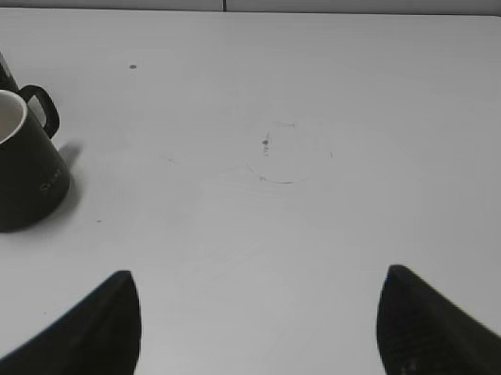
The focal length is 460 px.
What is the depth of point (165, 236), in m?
0.399
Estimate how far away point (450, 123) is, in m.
0.482
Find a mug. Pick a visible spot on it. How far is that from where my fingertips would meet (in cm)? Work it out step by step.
Where the fingertips would meet: pixel (262, 306), depth ≈ 12.1 cm
Mug: pixel (15, 175), depth ≈ 36.1 cm
Forward = object depth - fingertip depth = 36.1 - 12.1 = 24.0 cm
Right of the fingertips ≈ -19.3 cm
Down from the fingertips ≈ -5.2 cm
Total distance = √(forward² + right² + down²) = √(24.0² + (-19.3)² + (-5.2)²) = 31.2 cm
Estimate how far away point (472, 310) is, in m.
0.351
